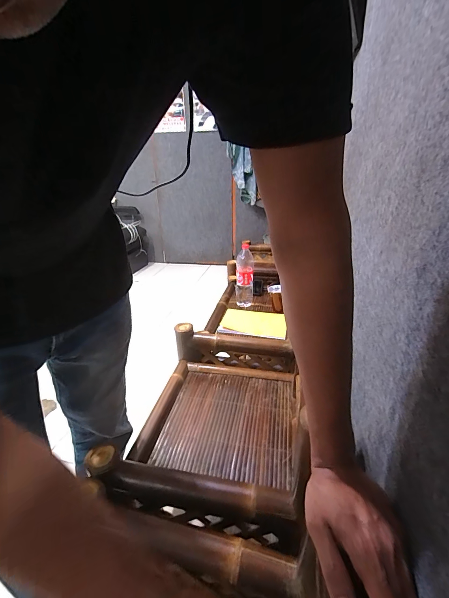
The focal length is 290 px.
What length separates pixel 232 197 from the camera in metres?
2.694

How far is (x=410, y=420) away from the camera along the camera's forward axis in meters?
0.303

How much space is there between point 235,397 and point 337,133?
0.863 metres

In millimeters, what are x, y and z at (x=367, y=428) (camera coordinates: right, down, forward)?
(216, 196, 435)

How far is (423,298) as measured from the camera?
29.3 cm

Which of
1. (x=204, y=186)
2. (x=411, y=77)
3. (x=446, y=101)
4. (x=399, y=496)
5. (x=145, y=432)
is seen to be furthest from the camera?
(x=204, y=186)

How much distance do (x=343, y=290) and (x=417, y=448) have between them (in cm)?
17.1

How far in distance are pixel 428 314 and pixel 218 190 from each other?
8.671 ft

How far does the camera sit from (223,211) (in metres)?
2.777

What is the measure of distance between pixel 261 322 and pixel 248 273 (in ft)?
0.828

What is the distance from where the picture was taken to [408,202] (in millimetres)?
352

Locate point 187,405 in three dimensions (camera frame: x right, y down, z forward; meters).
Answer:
(-0.123, 0.354, 0.949)

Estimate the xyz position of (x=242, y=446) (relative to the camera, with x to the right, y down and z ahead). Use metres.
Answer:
(0.050, 0.411, 0.797)

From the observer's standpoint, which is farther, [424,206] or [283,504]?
[283,504]

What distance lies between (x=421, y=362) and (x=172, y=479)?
0.538m

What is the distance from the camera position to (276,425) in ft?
2.795

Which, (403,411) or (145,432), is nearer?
(403,411)

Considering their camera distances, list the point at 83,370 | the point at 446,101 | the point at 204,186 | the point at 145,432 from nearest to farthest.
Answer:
1. the point at 446,101
2. the point at 83,370
3. the point at 145,432
4. the point at 204,186

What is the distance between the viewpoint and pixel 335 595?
0.252 m

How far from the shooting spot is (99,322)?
0.553m

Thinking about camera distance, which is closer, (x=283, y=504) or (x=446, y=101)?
(x=446, y=101)

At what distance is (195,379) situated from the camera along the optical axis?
1046mm

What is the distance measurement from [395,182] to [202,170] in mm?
2496
